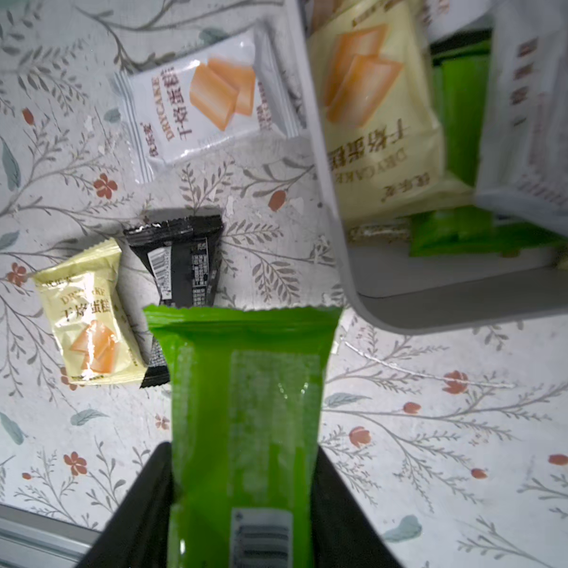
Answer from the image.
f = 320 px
Query: If this photo were printed on clear film and viewed from the front, would the pale yellow packet at pixel x=78, y=287 be on the right or left of the green cookie packet at pixel x=252, y=474?
Result: Left.
Query: To slide the black packet at pixel x=173, y=245 away from the pale yellow packet at pixel x=78, y=287, which way should I push it, left or right, from the camera's view?
Result: Right.
Query: Printing this photo line by line beginning at the top, would the pale yellow packet at pixel x=78, y=287 start printing later than the green cookie packet at pixel x=252, y=474?
Result: No.
